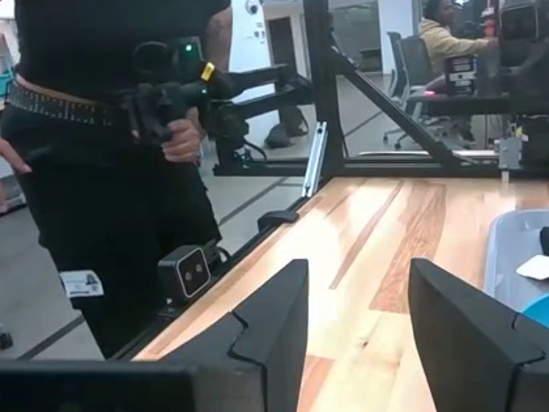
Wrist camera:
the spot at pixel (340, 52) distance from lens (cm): 73.9
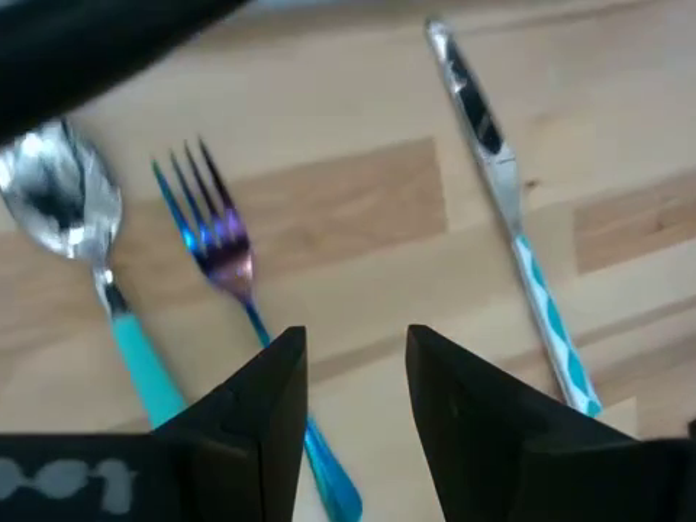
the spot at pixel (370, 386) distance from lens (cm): 23.7
